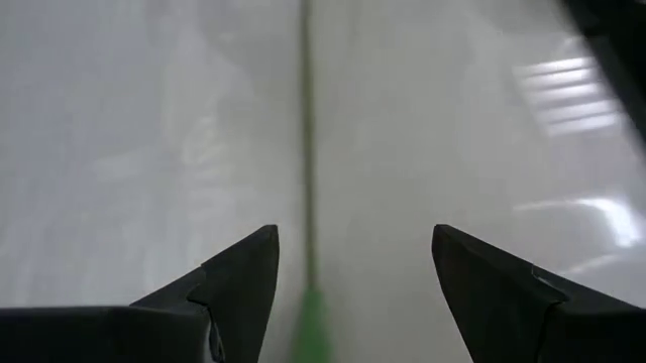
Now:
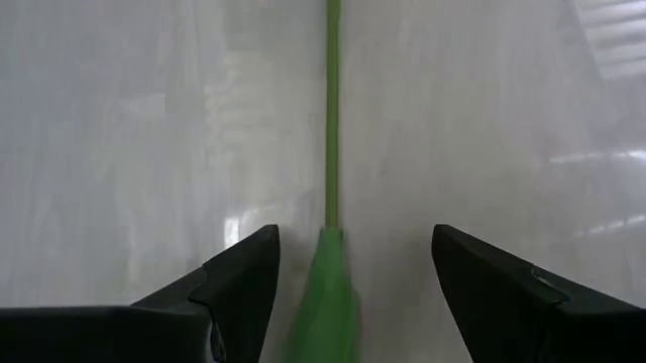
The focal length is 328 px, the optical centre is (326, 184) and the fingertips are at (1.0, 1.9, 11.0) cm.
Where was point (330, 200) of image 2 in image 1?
[309, 260]
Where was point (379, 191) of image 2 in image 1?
[355, 247]
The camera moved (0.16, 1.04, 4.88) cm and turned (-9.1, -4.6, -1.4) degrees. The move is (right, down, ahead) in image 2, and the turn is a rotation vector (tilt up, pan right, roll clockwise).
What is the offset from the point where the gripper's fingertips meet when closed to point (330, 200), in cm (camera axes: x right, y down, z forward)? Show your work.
Match in image 1: (309, 260)
Lens distortion: small
Corrected for the turn = (309, 260) rotated by (9.1, 4.6, 1.4) degrees = (334, 206)
Disparity in y = 206 - 200 = 6 px, too small to triangulate
Depth ~ 11.8 cm
Right of the camera = (x - centre x) * depth / focal length = (330 - 326) * 11.8 / 328 = 0.1 cm
Down from the camera = (y - centre y) * depth / focal length = (200 - 184) * 11.8 / 328 = 0.6 cm
Offset = (right, down, depth) - fingertips = (0.1, 0.6, 11.8) - (1.0, 1.9, 11.0) = (-0.9, -1.3, 0.8) cm
Between the fingers? maybe
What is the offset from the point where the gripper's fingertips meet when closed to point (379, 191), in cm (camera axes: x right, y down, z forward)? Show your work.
Match in image 1: (355, 247)
Lens distortion: small
Corrected for the turn = (355, 247) rotated by (9.1, 4.6, 1.4) degrees = (380, 195)
Disparity in y = 195 - 191 = 4 px, too small to triangulate
Depth ~ 11.8 cm
Right of the camera = (x - centre x) * depth / focal length = (379 - 326) * 11.8 / 328 = 1.9 cm
Down from the camera = (y - centre y) * depth / focal length = (191 - 184) * 11.8 / 328 = 0.3 cm
Offset = (right, down, depth) - fingertips = (1.9, 0.3, 11.8) - (1.0, 1.9, 11.0) = (0.9, -1.6, 0.8) cm
Between the fingers? maybe
